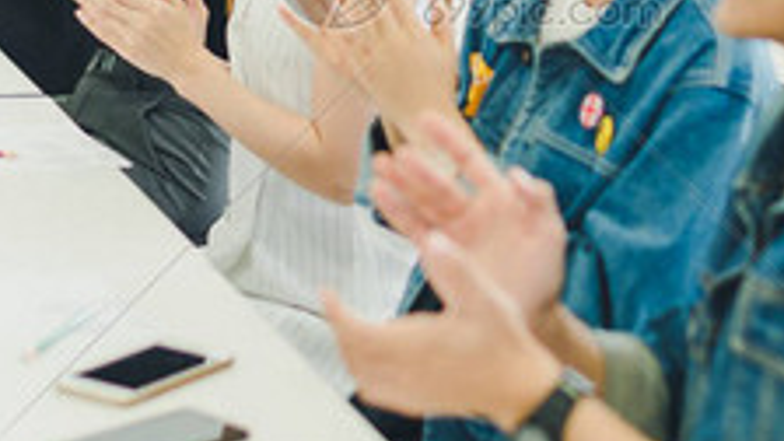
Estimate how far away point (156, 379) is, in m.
1.593
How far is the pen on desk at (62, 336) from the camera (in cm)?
170.6
